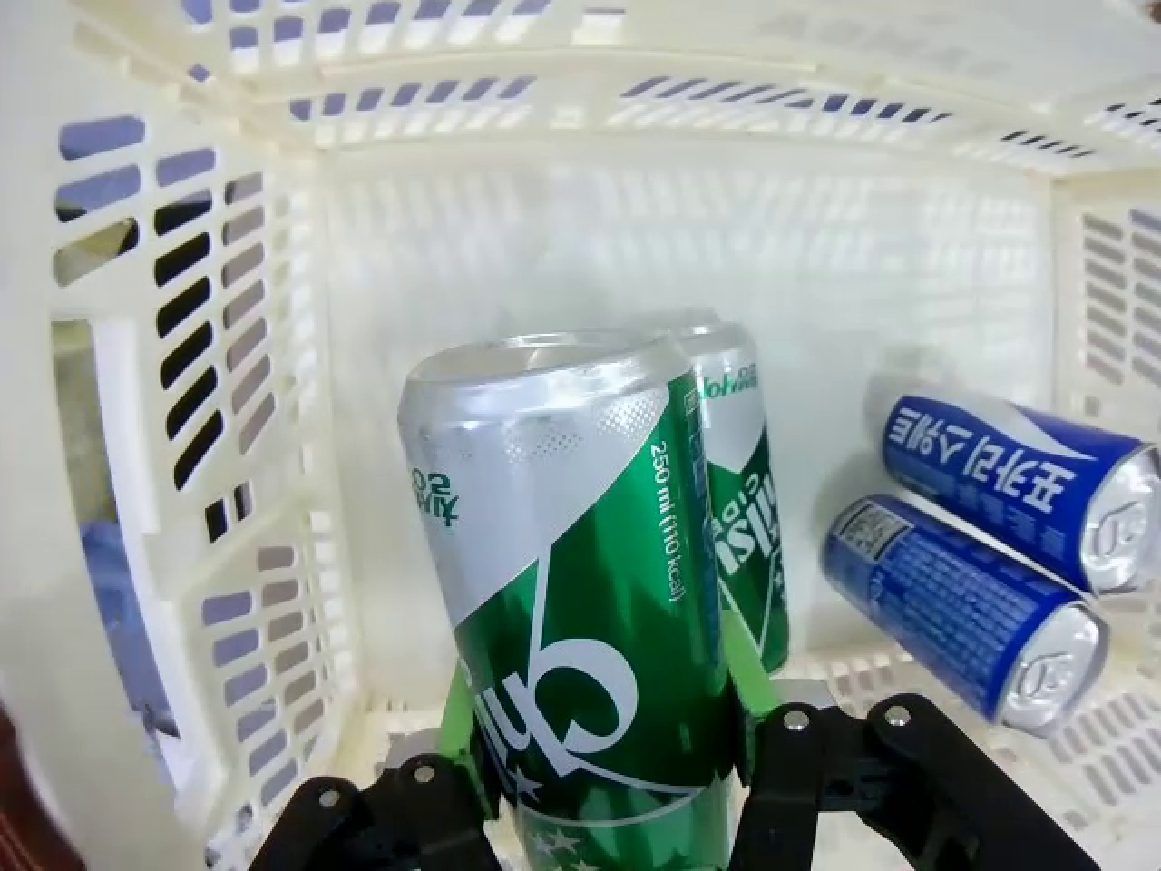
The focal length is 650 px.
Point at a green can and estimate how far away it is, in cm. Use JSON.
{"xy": [588, 616], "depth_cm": 9.9}
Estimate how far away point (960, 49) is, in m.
0.126
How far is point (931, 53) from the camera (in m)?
0.132
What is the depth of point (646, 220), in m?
0.242
